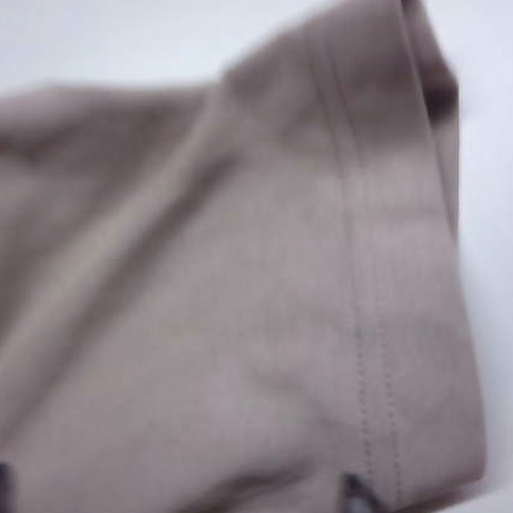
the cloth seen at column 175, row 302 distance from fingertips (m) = 0.07
